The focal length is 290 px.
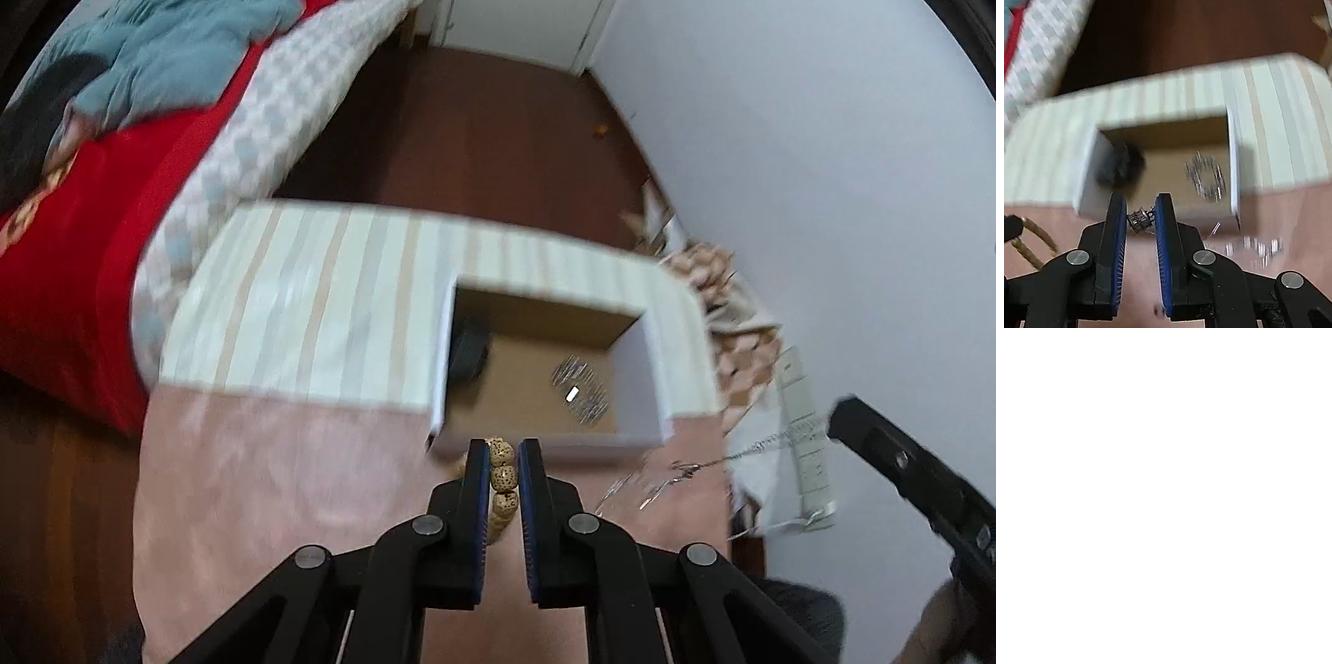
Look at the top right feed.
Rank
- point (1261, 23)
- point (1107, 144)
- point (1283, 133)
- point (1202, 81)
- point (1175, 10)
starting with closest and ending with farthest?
point (1283, 133), point (1107, 144), point (1202, 81), point (1261, 23), point (1175, 10)

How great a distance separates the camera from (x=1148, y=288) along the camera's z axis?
0.320 meters

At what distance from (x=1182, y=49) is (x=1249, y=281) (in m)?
1.192

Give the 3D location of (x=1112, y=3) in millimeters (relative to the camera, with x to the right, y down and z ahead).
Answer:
(-333, -991, 1551)

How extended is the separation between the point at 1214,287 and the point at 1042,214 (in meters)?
0.406

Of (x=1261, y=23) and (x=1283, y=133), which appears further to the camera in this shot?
(x=1261, y=23)

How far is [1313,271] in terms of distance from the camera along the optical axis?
271 millimetres

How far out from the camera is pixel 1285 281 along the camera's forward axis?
69 mm

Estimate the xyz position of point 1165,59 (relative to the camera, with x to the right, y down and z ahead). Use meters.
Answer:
(-0.007, -0.437, 1.149)

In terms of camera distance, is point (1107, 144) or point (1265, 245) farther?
point (1107, 144)

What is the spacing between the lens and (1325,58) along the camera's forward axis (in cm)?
73.1

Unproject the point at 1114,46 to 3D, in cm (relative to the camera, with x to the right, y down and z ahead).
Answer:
(-25.9, -57.1, 130.2)

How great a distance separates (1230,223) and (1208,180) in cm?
7.2

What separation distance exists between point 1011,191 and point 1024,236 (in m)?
0.101

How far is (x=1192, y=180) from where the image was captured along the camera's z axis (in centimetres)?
36.7

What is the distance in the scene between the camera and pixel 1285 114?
36.3 centimetres

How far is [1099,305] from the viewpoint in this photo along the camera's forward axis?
6.6 centimetres

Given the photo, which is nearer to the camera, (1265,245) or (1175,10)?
(1265,245)

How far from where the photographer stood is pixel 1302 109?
35.7cm

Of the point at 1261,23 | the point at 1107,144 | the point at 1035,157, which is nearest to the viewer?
the point at 1107,144

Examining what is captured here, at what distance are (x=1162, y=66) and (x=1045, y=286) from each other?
1.156 meters

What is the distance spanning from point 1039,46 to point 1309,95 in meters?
0.649

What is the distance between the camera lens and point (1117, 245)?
8.9 centimetres
